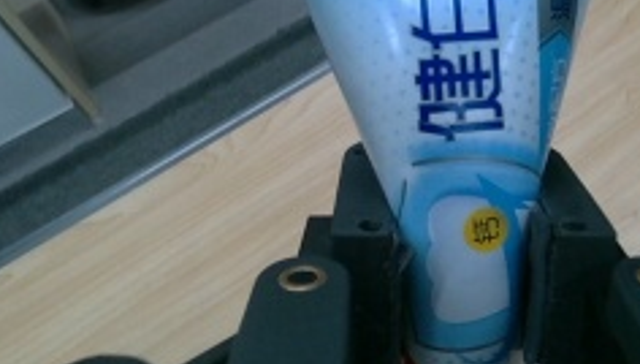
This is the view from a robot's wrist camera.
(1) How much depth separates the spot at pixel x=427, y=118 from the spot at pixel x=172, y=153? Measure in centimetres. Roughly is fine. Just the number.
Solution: 133
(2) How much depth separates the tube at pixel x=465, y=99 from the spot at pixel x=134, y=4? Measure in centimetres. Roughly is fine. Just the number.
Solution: 181
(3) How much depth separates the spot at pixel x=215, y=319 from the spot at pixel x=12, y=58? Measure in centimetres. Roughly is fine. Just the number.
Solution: 101
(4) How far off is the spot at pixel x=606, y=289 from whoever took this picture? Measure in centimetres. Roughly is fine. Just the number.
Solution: 7
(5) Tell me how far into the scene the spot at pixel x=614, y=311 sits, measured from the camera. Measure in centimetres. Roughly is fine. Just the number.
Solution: 7
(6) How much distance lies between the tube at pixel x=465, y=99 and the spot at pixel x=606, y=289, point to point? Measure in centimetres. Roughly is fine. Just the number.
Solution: 3
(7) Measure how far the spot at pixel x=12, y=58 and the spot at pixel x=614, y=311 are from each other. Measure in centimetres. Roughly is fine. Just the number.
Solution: 154
